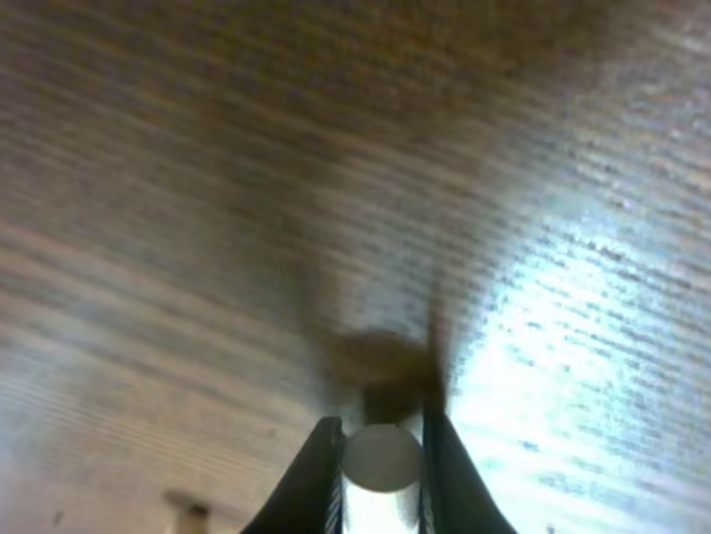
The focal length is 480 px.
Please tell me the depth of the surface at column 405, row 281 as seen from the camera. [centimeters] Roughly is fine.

8 cm.

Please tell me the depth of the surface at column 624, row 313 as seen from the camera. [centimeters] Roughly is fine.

7 cm.

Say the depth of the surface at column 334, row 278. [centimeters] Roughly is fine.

8 cm.

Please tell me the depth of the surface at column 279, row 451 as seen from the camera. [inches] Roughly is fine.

4 in.

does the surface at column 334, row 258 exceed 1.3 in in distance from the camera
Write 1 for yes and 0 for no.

1

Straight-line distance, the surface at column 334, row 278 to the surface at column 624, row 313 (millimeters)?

46 mm.

